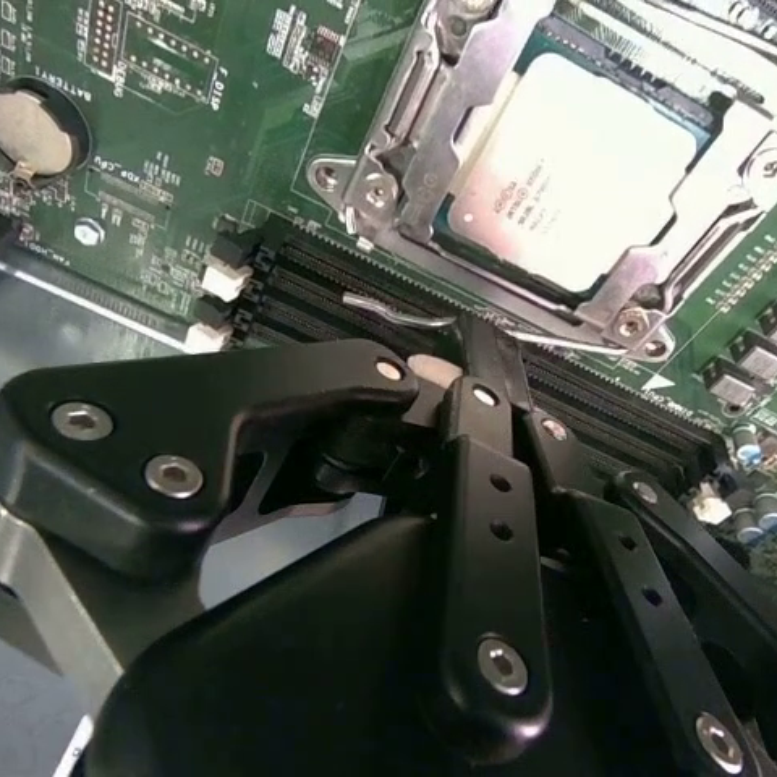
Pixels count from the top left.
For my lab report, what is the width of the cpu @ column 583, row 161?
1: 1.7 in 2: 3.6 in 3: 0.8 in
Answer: 1
